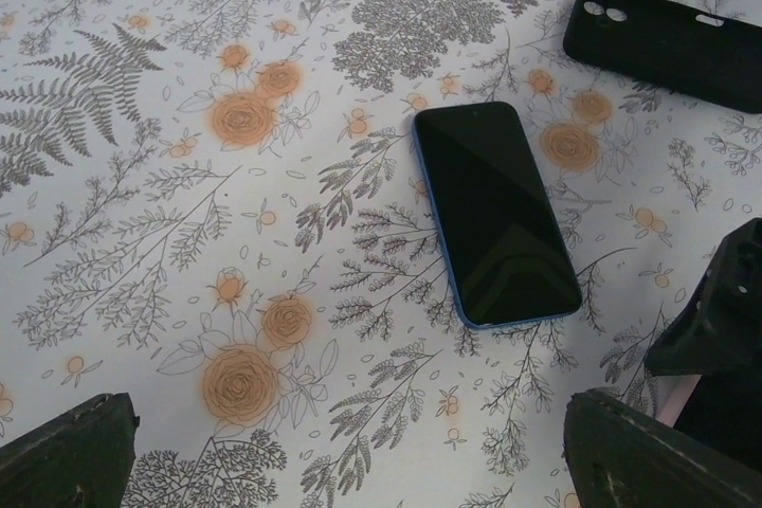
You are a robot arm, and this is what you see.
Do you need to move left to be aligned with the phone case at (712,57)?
no

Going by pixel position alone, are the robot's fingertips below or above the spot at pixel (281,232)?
below

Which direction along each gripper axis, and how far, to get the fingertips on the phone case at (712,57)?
right: 26.9 cm, up: 6.1 cm, forward: 29.5 cm

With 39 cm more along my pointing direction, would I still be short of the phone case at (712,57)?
no

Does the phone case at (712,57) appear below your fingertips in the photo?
no

